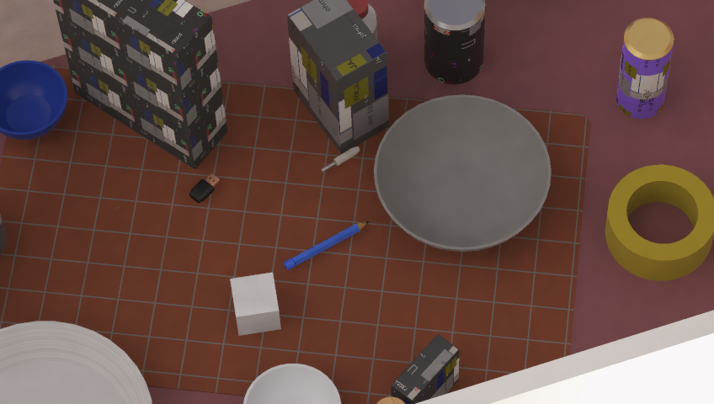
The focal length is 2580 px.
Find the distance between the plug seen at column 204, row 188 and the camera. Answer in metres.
2.81
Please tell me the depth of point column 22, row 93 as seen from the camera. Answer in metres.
2.88
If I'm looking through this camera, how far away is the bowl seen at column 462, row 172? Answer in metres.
2.82
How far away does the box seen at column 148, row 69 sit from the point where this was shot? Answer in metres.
2.70
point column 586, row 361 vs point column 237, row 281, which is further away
point column 237, row 281
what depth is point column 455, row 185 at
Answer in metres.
2.81
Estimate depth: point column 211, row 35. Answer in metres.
2.67
